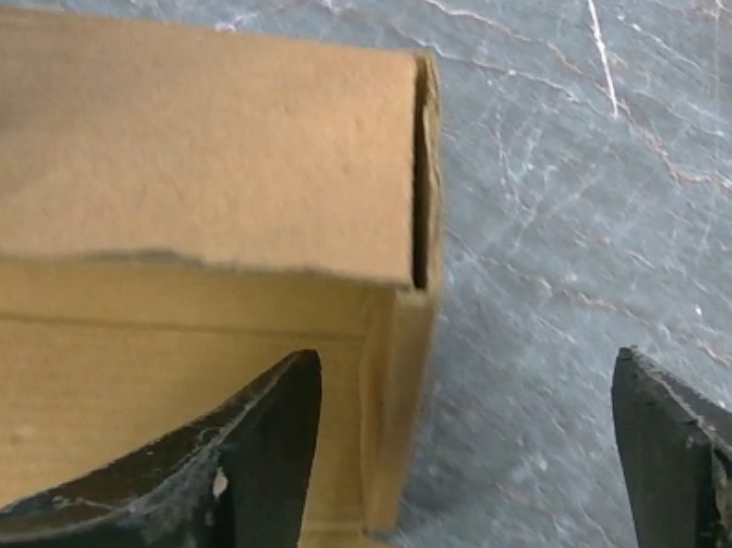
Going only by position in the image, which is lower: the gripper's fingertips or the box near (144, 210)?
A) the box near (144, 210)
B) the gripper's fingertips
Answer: B
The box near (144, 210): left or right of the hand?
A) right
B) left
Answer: B
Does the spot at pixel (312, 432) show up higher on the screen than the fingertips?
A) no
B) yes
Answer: A
